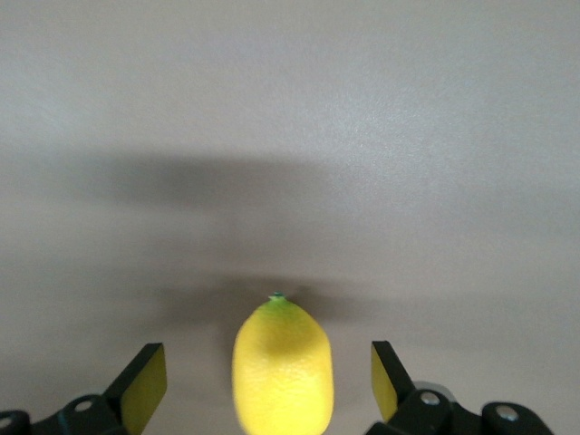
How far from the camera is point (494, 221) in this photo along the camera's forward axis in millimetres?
224

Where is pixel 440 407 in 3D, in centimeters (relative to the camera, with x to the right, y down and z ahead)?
(4.3, 5.4, 10.0)

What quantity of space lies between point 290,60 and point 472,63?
109 mm

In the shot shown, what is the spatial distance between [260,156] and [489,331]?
0.194 m

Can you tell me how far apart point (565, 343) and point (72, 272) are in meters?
0.338

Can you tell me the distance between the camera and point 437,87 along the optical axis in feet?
0.688

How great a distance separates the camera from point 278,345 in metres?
0.190

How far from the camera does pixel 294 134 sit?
216 millimetres

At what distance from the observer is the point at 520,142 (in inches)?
8.45

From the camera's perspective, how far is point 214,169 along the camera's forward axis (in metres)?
0.220

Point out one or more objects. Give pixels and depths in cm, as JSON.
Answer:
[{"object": "lemon", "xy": [282, 366], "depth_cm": 18.4}]

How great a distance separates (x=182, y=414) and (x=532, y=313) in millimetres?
254

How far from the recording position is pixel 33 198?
0.737 ft

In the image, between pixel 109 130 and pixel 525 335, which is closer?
pixel 109 130

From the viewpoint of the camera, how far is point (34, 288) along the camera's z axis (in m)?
0.236

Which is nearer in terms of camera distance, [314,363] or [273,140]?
[314,363]

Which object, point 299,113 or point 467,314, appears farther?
point 467,314

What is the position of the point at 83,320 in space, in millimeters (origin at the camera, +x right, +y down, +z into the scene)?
(-143, 70, 239)
